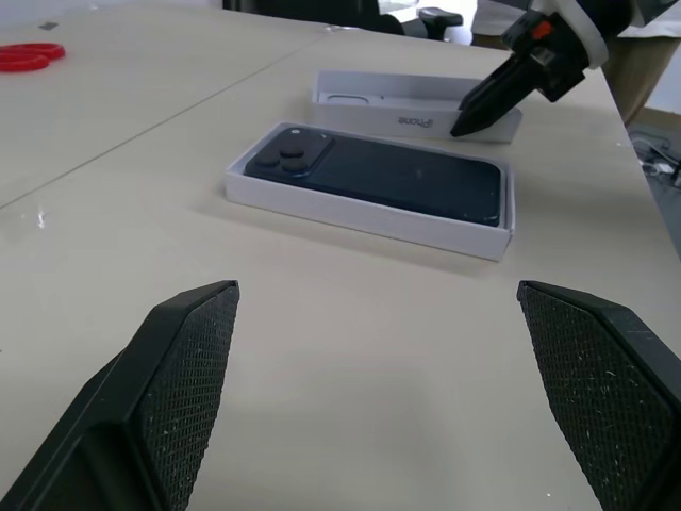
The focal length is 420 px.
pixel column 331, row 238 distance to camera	25.2 cm.
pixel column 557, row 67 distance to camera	30.3 cm.
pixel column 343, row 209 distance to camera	25.4 cm.
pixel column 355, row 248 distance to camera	24.6 cm.
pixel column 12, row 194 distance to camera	26.8 cm.
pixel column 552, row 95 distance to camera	32.0 cm.
